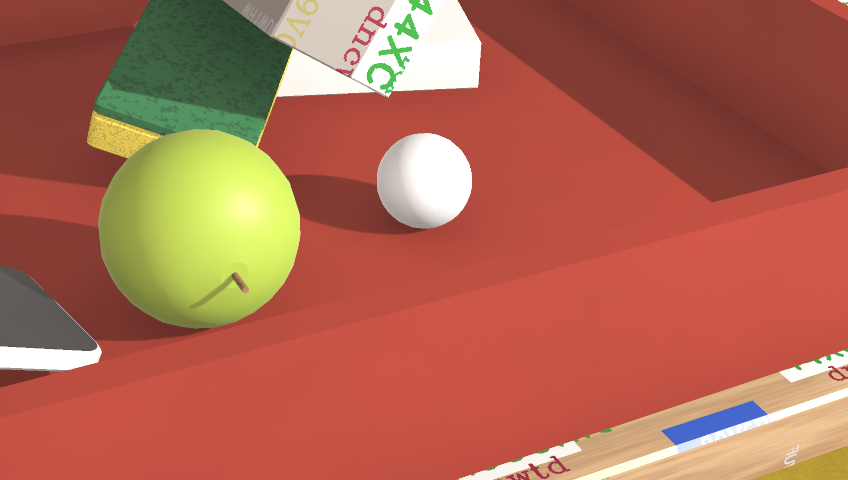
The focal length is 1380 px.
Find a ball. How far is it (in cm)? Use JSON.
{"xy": [424, 180], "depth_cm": 55.8}
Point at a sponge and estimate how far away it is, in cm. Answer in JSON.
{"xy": [188, 77], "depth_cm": 59.7}
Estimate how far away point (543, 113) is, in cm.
68.0
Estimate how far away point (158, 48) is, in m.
0.605
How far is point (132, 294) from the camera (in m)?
0.489
